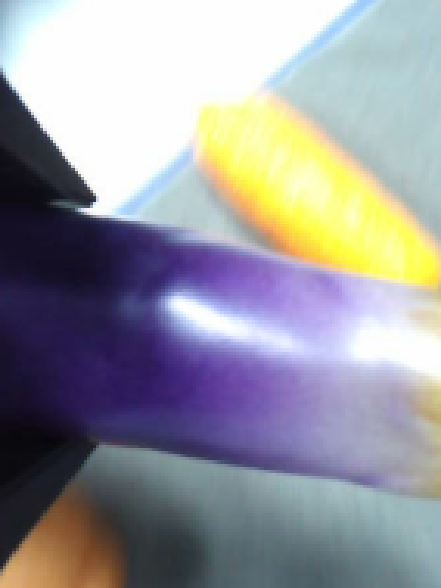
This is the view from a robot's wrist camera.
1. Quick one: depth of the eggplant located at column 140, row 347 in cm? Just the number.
8.0
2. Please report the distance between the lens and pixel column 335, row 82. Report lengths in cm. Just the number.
29.7
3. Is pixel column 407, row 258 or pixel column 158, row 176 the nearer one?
pixel column 407, row 258
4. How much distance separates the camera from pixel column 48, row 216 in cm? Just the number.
9.0
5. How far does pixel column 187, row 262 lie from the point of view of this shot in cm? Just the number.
8.4
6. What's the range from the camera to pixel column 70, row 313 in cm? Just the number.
8.0
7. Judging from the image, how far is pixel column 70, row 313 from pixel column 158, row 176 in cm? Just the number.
22.3
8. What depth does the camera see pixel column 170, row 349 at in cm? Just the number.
8.0
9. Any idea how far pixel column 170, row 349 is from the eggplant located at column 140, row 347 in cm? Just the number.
0.4
